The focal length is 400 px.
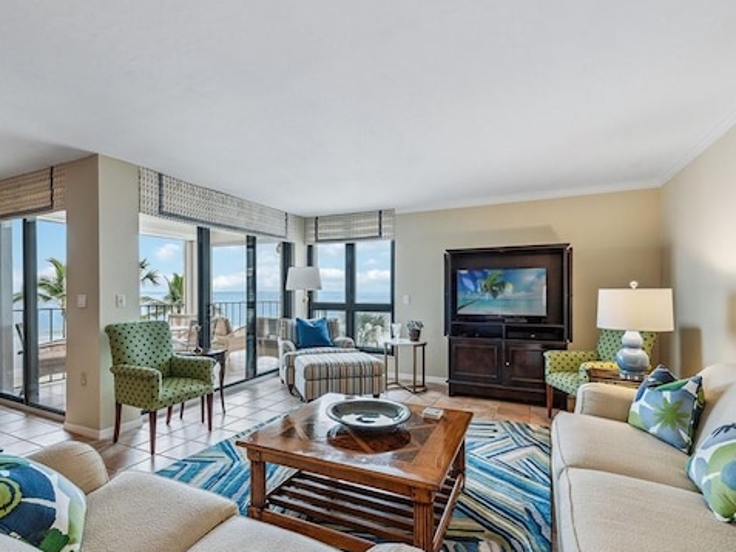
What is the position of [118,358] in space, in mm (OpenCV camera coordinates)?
(-2047, 674, 3074)

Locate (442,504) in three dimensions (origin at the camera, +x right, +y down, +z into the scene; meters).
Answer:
(0.38, 1.19, 2.06)

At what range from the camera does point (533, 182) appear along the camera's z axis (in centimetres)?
421

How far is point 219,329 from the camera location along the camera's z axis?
4.74 metres

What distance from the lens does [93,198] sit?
312 centimetres

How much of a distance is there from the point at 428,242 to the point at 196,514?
14.2 ft

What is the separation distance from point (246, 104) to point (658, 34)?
2040mm

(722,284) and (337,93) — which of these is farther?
(722,284)

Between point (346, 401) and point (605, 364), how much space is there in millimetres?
2422

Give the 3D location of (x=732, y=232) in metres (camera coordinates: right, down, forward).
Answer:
(2.31, -0.27, 2.74)

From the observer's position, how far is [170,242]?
5.97 metres

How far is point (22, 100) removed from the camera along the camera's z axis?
220 cm

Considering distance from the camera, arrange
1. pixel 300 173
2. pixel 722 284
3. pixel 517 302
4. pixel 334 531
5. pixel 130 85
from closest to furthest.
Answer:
pixel 334 531
pixel 130 85
pixel 722 284
pixel 300 173
pixel 517 302

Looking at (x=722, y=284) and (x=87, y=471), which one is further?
(x=722, y=284)

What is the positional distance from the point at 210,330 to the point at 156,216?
56.3 inches

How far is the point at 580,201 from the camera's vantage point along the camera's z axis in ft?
14.9

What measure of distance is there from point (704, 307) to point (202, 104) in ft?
12.4

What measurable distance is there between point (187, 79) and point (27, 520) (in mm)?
1995

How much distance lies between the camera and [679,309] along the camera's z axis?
371 centimetres

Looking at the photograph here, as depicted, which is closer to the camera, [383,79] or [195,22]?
[195,22]

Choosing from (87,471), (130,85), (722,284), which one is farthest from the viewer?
(722,284)

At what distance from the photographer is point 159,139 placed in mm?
2833

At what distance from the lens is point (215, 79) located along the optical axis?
2.06 metres
